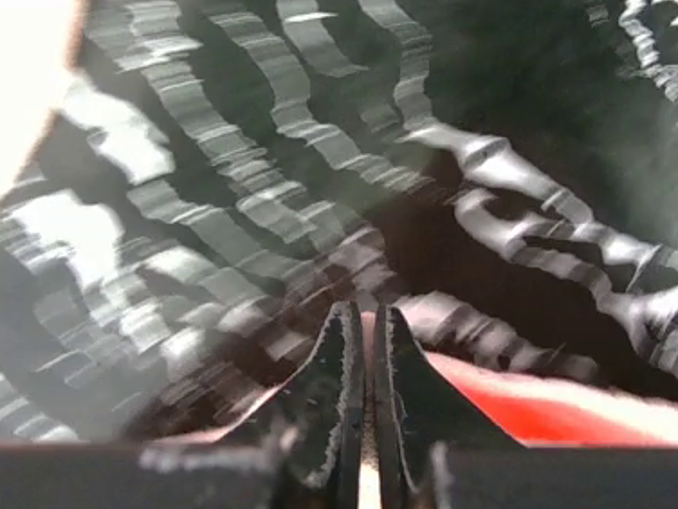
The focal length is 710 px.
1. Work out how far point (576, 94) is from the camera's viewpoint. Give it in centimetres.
Depth: 18.9 centimetres.
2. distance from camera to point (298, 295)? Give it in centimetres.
It's about 25.9 centimetres away.
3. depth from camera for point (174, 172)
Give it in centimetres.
25.5 centimetres or so.
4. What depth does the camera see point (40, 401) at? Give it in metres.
The camera is 0.353 metres from point (40, 401).
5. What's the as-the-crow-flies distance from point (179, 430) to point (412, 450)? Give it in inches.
Around 10.4 inches.
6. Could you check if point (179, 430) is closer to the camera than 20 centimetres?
no
